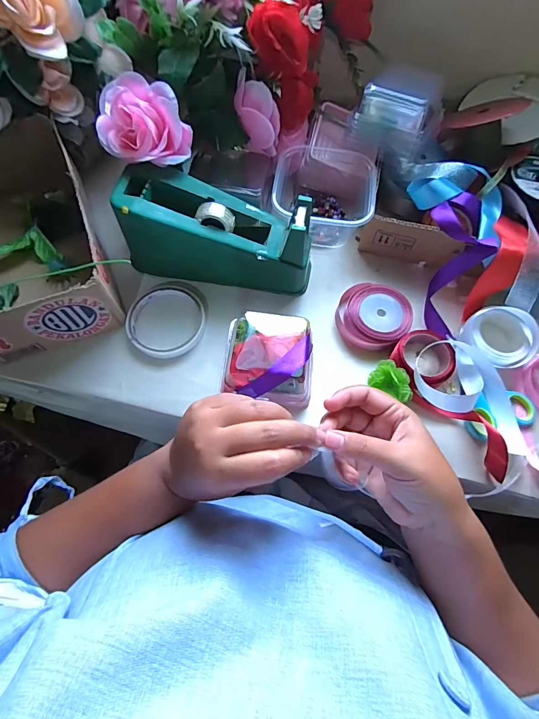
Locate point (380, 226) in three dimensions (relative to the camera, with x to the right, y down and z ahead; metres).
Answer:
(0.129, -0.155, 0.424)

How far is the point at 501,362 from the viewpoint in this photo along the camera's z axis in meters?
0.394

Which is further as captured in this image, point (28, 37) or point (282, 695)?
point (28, 37)

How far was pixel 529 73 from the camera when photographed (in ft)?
1.573

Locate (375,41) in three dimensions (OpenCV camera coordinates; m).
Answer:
(0.136, -0.408, 0.470)

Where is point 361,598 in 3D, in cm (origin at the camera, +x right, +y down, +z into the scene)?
(6.2, 16.1, 24.7)

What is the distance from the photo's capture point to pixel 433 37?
0.463 metres

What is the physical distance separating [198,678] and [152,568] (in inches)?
2.91

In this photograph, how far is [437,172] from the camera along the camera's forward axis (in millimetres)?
424

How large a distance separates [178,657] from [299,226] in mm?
340

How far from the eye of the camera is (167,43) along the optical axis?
0.386 metres

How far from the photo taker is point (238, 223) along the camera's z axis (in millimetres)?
394

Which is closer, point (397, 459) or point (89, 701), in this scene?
point (89, 701)

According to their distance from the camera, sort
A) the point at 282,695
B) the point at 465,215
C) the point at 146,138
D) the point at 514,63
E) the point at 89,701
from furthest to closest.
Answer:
the point at 514,63 > the point at 465,215 > the point at 146,138 > the point at 282,695 > the point at 89,701

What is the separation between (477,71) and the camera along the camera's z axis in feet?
1.616

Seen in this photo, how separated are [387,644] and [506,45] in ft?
2.183

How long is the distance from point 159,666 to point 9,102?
0.523m

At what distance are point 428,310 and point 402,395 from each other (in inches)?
4.68

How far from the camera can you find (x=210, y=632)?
21.3 centimetres

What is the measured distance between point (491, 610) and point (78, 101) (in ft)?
2.156

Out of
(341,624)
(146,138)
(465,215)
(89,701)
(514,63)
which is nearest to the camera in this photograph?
(89,701)

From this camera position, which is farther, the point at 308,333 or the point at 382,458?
the point at 308,333

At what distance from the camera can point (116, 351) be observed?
0.408 meters
